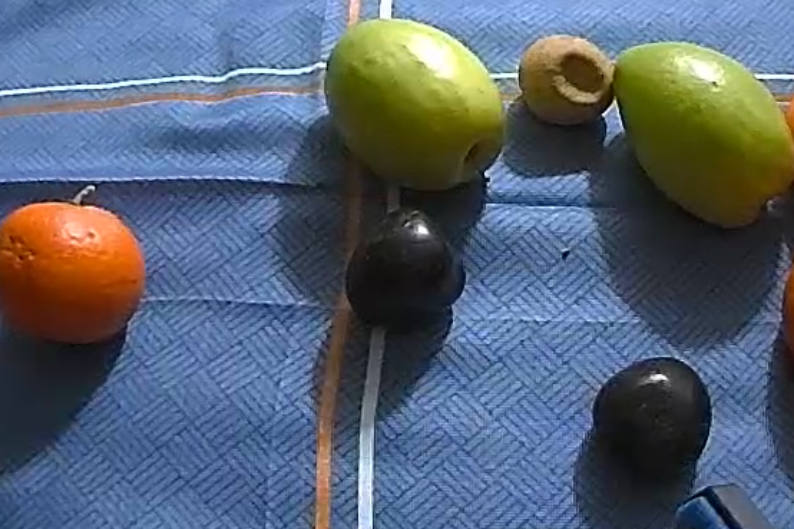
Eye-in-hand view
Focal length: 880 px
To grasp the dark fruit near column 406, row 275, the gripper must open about 2.6 cm.
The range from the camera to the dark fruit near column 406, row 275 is 19.3 cm.
